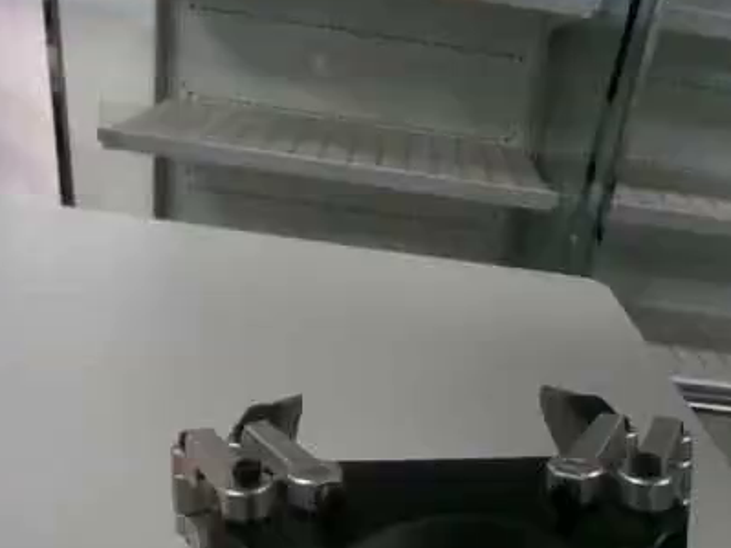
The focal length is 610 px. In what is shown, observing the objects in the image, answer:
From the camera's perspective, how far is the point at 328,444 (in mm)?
365

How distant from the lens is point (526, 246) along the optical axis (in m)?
1.426

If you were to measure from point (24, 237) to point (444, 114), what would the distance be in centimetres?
109.0

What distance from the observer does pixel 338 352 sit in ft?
1.500

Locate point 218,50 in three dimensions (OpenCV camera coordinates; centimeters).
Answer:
(-34.5, -52.9, 147.0)

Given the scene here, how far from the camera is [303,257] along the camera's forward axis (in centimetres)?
61.1

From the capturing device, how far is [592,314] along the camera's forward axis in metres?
0.564

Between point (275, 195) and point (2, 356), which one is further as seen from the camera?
point (275, 195)

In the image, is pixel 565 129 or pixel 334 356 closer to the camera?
pixel 334 356

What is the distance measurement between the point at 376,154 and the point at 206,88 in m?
0.514

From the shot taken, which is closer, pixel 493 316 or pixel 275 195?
pixel 493 316

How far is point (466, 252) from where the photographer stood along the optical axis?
158.1 centimetres

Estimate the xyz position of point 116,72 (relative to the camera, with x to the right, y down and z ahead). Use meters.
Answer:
(-0.495, -0.402, 1.251)

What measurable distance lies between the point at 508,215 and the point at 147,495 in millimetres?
1326

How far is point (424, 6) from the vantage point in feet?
4.543

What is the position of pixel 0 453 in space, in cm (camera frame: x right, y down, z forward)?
(-19.3, 9.5, 33.4)

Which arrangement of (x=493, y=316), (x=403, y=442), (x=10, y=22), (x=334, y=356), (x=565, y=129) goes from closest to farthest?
1. (x=403, y=442)
2. (x=334, y=356)
3. (x=493, y=316)
4. (x=565, y=129)
5. (x=10, y=22)

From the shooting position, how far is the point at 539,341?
50.4 centimetres

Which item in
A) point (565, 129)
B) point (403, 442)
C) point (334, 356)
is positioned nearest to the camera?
point (403, 442)

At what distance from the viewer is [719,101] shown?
1379 millimetres

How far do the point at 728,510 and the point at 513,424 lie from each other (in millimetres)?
137

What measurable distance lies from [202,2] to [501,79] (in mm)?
718

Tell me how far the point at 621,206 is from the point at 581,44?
33.0 cm
